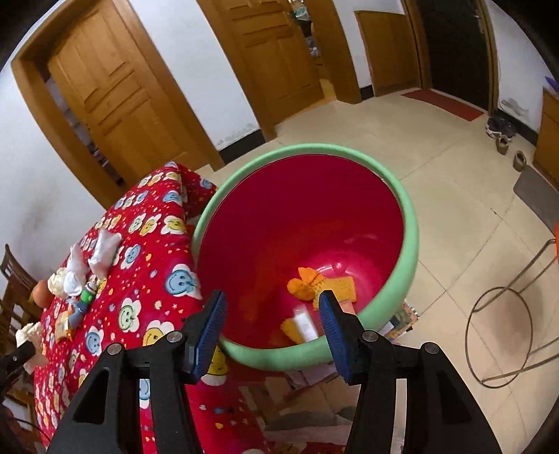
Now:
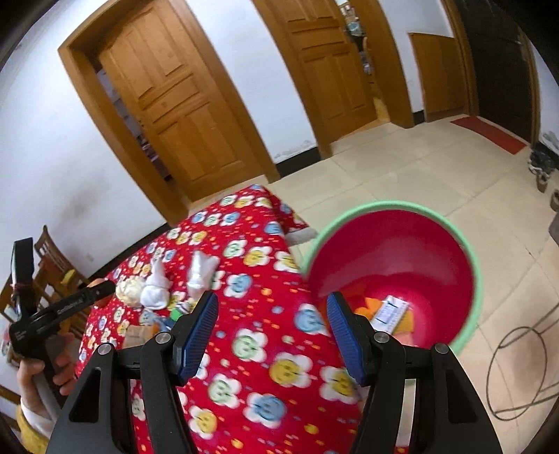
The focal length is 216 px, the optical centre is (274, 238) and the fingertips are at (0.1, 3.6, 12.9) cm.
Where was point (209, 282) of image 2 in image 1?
[111, 259]
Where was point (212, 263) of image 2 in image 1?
[115, 240]
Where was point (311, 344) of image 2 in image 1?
[176, 308]
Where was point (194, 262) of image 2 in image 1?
[98, 240]
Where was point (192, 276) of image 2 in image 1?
[94, 253]
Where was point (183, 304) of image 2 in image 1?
[89, 284]
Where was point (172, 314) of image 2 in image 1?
[82, 296]
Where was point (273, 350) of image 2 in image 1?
[145, 318]
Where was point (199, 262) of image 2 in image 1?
[101, 240]
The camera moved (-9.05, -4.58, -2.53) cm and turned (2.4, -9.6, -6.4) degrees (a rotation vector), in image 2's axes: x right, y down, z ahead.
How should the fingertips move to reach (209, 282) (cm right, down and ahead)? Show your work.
Match in image 1: (111, 259)
Lens distortion: too large to triangulate
Depth by eye ~ 28.2 cm
Right of the camera ~ -8.9 cm
Down from the camera ~ 6.0 cm
From the fingertips = (right, down, depth) - fingertips = (-8.9, 6.0, 28.2) - (0.1, 3.6, 12.9) = (-9.0, 2.4, 15.3) cm
Between the fingers? no
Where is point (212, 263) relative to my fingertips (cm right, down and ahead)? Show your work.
Match in image 1: (115, 240)
Lens distortion: too large to triangulate
Depth by eye ~ 30.1 cm
Right of the camera ~ -8.9 cm
Down from the camera ~ 3.6 cm
From the fingertips = (right, down, depth) - fingertips = (-8.9, 3.6, 30.1) - (0.1, 3.6, 12.9) = (-9.0, 0.0, 17.2) cm
Between the fingers? no
